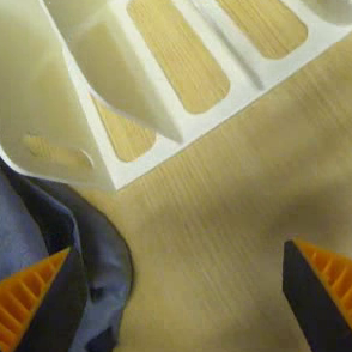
Looking at this photo, would you say the spot at pixel (x=163, y=50) is nearer to the camera than the spot at pixel (x=286, y=319)? (yes/no)
Answer:
No.
Estimate how far from the lens the spot at pixel (x=311, y=24) is. [centimetres]
Answer:
28.7 centimeters.
Which is the more faraway one, the spot at pixel (x=103, y=238) or the spot at pixel (x=14, y=104)?
Answer:
The spot at pixel (x=103, y=238).
How far does the camera sit from the spot at pixel (x=213, y=109)? [centimetres]
Answer:
32.3 centimeters.
